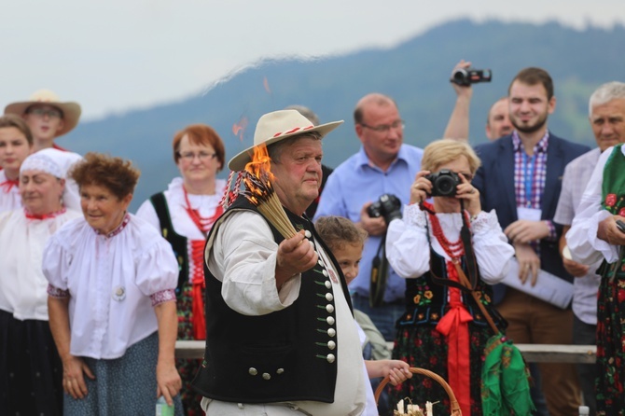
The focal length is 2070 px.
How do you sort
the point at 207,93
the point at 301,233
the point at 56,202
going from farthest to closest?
the point at 56,202 → the point at 207,93 → the point at 301,233

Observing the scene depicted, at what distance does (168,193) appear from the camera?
1416cm

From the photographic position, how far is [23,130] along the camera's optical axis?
14609 mm

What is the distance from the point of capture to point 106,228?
37.6ft

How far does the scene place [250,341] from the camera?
24.7 feet

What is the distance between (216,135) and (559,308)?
9.10ft

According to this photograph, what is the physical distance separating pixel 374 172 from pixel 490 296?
10.2ft

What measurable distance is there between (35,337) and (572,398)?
3.57m

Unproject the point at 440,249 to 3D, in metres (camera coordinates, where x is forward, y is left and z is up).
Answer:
(11.33, -0.70, -0.23)

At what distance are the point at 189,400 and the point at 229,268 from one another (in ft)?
20.6

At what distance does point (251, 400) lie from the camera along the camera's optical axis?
753 cm

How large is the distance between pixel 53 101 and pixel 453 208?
5.50 meters

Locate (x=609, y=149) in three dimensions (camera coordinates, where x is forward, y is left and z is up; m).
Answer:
(11.44, -1.64, 0.32)

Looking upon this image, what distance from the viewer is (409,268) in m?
11.1

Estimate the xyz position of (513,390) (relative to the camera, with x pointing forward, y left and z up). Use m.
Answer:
(10.74, -1.04, -0.95)

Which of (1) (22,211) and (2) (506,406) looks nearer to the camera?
(2) (506,406)

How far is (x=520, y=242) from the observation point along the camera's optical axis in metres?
13.0

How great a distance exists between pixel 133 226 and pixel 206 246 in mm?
3938

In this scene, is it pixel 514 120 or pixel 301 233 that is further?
pixel 514 120

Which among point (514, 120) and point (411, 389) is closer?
point (411, 389)

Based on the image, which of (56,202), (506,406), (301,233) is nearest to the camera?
(301,233)

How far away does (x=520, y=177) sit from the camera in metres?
13.5

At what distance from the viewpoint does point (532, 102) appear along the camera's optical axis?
549 inches
